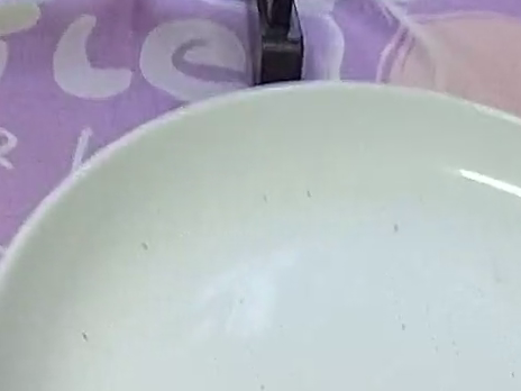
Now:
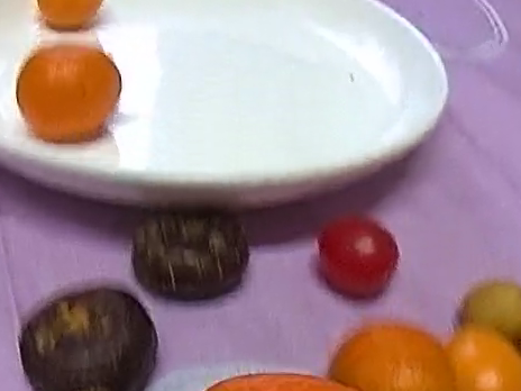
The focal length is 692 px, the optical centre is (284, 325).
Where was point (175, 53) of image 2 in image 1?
[450, 356]
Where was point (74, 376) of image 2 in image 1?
out of view
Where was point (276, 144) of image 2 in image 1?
out of view
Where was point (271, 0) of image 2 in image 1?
out of view
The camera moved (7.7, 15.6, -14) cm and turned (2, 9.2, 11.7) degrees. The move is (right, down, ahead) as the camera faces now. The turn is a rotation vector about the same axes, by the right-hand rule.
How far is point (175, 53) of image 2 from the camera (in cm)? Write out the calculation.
Match in image 1: (450, 356)
Lens distortion: too large to triangulate
Depth by eye ≈ 35.0 cm
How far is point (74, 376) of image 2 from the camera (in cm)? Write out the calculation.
Match in image 1: out of view, so can't triangulate
Depth by eye ≈ 20.0 cm
